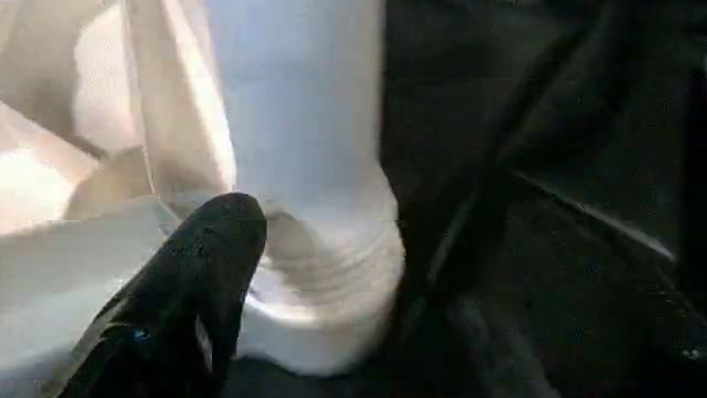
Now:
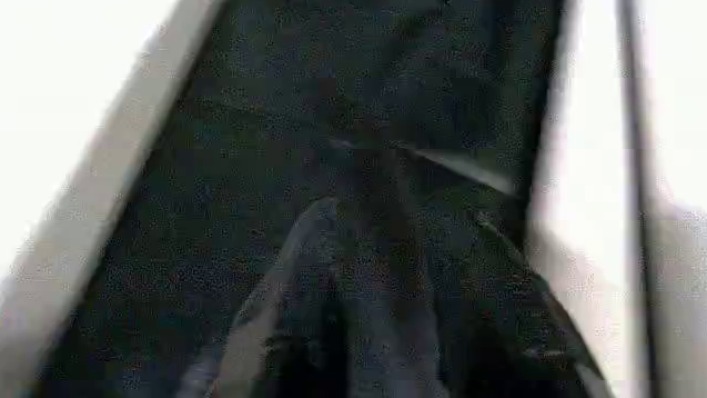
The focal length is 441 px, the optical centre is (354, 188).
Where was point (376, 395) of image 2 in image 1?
out of view
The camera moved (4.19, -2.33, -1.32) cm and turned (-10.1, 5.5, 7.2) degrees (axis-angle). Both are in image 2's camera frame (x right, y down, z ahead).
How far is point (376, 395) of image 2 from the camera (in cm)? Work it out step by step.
In image 1: out of view, so can't triangulate
Depth ≈ 15.9 cm
